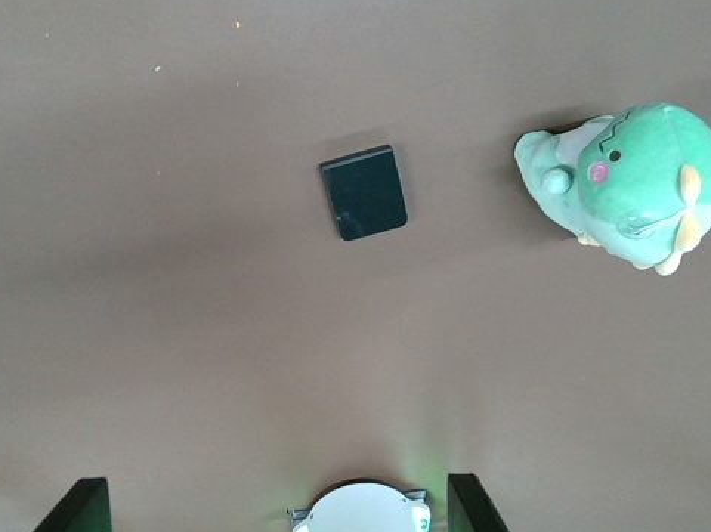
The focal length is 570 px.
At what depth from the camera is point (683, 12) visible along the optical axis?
0.548 metres

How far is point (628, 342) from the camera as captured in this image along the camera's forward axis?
703 mm

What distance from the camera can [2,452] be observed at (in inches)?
26.26

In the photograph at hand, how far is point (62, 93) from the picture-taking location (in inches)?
19.98

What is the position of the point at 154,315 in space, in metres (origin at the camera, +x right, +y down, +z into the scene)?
(-0.221, 0.054, 0.613)

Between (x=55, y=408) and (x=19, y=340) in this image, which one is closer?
(x=19, y=340)

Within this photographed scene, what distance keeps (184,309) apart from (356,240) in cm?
20.3

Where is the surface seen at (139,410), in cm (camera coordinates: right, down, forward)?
(-25.8, 17.2, 66.3)

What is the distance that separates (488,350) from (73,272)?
474mm

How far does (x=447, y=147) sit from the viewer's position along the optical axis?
57.5 cm

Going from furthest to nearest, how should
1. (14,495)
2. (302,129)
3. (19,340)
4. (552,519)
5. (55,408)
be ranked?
(552,519)
(14,495)
(55,408)
(19,340)
(302,129)

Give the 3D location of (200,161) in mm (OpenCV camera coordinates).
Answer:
(-151, -101, 550)

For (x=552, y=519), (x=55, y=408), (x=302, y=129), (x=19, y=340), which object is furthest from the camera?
(x=552, y=519)

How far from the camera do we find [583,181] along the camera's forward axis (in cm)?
47.1

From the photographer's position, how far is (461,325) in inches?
26.20

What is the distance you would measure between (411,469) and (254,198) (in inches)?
16.47

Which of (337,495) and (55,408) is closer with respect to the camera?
(55,408)

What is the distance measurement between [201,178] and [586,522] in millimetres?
719

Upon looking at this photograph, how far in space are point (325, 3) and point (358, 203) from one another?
184mm

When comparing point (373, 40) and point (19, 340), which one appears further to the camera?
point (19, 340)

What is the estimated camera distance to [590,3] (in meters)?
0.534

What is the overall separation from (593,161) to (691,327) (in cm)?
36.3

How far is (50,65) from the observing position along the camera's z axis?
0.496m
